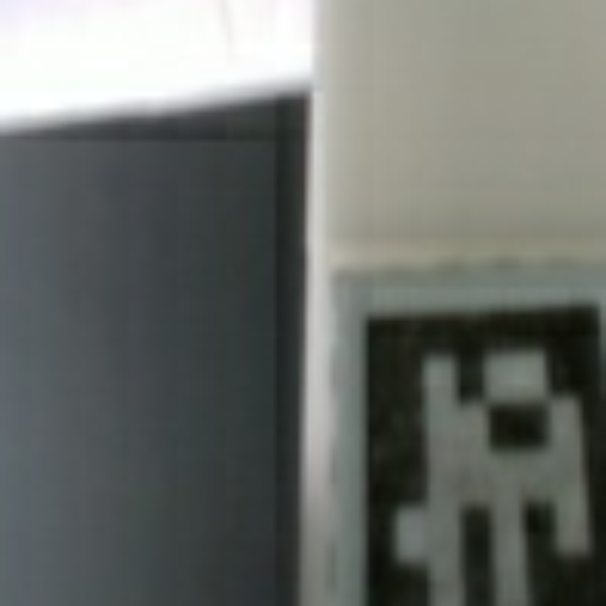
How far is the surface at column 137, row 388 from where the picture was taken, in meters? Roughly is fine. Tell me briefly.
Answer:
About 0.27 meters.
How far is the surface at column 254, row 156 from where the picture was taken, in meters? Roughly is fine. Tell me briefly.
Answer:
About 0.22 meters.
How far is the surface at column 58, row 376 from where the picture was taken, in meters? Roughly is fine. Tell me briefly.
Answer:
About 0.27 meters.
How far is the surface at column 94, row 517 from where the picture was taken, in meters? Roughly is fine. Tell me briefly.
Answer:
About 0.30 meters.
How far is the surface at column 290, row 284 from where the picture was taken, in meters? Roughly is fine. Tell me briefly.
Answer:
About 0.24 meters.
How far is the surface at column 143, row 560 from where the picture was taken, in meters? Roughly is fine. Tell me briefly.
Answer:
About 0.32 meters.
